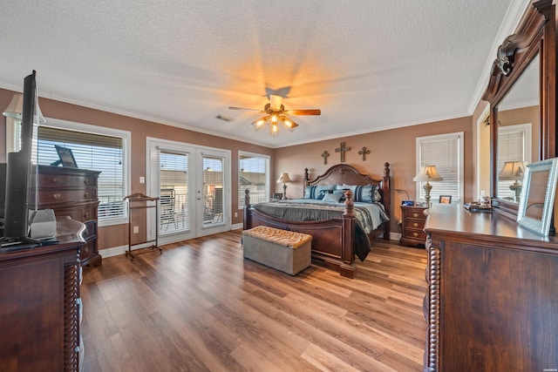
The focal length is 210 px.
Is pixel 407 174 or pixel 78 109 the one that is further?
pixel 407 174

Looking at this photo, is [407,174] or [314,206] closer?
[314,206]

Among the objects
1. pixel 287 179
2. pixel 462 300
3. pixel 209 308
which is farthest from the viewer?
pixel 287 179

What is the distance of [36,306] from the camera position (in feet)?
2.49

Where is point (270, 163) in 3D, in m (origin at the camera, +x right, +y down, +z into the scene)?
(-0.25, -0.69, 6.32)

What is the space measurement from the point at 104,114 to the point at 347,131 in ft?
15.1

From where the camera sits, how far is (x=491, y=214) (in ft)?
4.96

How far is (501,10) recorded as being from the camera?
1488 mm

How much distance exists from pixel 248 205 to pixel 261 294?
1.88 meters

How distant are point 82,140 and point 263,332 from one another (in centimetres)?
373

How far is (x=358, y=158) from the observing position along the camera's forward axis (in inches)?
187

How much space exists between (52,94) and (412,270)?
5378mm

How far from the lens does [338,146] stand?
200 inches

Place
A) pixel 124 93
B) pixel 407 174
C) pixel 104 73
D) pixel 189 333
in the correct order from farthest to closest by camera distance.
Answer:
pixel 407 174 → pixel 124 93 → pixel 104 73 → pixel 189 333

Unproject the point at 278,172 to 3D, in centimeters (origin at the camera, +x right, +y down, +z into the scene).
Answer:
(-1, -43, 634)

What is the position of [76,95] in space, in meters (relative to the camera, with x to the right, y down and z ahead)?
(-2.83, -1.27, 2.90)

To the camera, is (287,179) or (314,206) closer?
(314,206)

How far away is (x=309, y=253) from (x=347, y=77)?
2.22m

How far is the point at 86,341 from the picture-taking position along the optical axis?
1527 millimetres

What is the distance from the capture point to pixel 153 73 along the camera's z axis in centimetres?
233

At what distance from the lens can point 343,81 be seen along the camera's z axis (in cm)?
250

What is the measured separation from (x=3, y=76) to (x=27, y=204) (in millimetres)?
3034

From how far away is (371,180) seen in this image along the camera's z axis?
4473 mm
